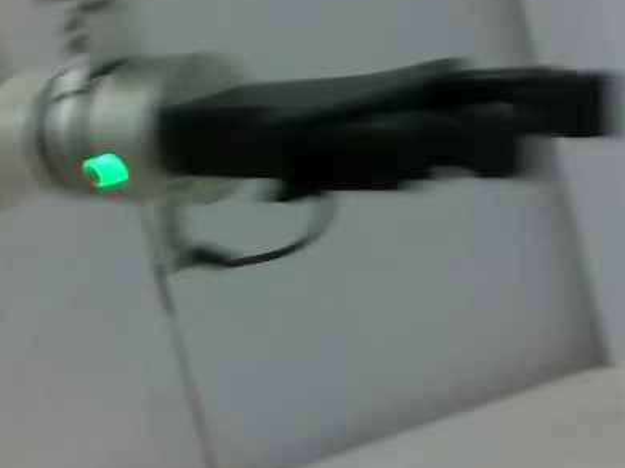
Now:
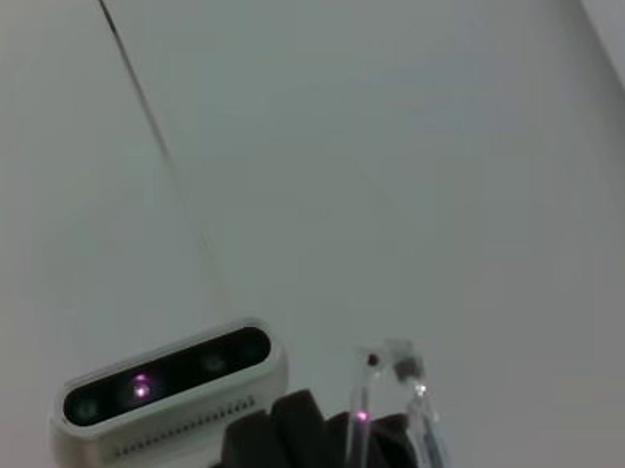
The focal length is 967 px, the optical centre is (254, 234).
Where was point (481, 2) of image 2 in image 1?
out of view
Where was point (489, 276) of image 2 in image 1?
[324, 49]
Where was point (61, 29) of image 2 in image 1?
out of view
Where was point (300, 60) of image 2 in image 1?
out of view
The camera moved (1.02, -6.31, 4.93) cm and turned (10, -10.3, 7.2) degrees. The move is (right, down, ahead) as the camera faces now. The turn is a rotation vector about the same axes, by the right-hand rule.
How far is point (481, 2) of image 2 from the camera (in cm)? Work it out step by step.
In image 1: out of view, so can't triangulate
Estimated depth ≈ 79.4 cm
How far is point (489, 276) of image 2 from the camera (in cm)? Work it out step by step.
In image 1: (324, 49)
Lens distortion: small
With the camera's turn undone = (324, 49) rotated by (-10, 10.3, -7.2) degrees = (486, 199)
Disparity in y = 199 − 276 = -77 px
Pixels from centre = 199 − 234 = -35 px
Depth = (focal length × move down − pixels from centre × move ahead) / disparity = (967 × (-6.31) − (-35) × 4.93) / (-77) = (-6101.77 − (-172.55)) / (-77) = -5929.22 / (-77) = 77.0 cm
